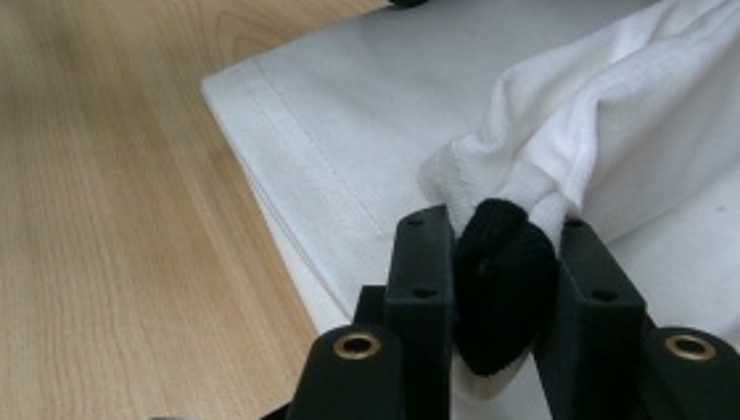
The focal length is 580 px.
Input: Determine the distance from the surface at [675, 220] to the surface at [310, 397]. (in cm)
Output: 13 cm.
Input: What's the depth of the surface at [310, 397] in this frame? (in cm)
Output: 6 cm.
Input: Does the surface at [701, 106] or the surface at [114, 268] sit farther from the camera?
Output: The surface at [114, 268].
